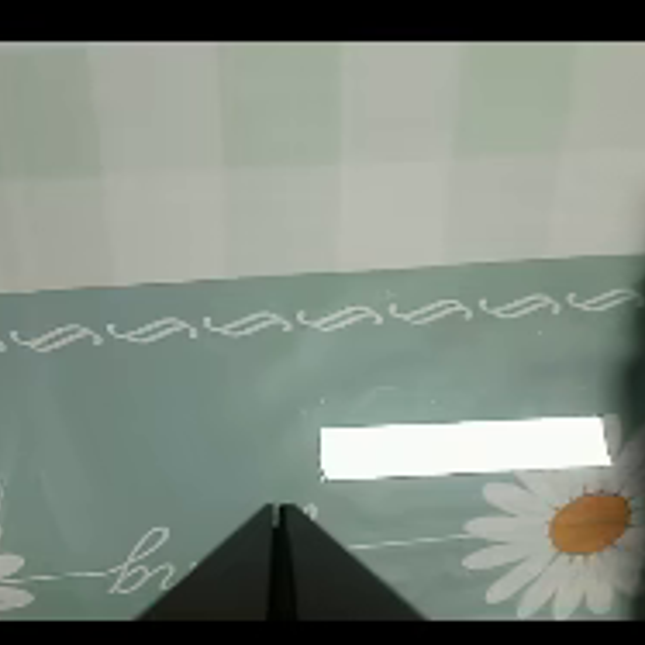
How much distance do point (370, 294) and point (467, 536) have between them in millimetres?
137

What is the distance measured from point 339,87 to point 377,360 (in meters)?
0.108

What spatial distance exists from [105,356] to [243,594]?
7.26 inches

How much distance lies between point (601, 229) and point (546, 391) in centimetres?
7.2

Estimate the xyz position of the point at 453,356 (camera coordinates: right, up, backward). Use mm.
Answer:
(54, -14, -328)

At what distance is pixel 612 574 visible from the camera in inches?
15.66

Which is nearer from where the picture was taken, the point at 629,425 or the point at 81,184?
the point at 81,184

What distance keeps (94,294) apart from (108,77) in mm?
78

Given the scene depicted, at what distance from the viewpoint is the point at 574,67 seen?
285mm

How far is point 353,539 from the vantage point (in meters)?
0.364

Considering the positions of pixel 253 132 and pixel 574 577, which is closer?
pixel 253 132

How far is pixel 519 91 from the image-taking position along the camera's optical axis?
285mm

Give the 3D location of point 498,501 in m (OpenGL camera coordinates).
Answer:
(0.081, -0.083, -0.366)

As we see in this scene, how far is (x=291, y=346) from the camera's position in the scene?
31.5 centimetres

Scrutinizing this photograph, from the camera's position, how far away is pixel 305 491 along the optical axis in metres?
0.347

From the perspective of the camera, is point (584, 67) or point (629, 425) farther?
point (629, 425)

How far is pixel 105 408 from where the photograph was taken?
31.3 cm

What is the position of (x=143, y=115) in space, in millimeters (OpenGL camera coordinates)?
(-60, 69, -267)

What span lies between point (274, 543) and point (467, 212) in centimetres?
17.3

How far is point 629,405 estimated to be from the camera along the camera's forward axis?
35.2cm

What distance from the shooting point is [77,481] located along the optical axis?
326mm
